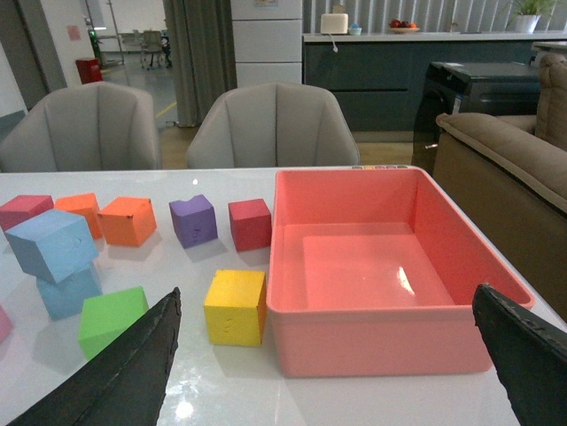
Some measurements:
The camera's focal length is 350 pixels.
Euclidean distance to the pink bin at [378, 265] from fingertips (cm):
44.9
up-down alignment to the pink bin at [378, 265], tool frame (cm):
down: 25.7
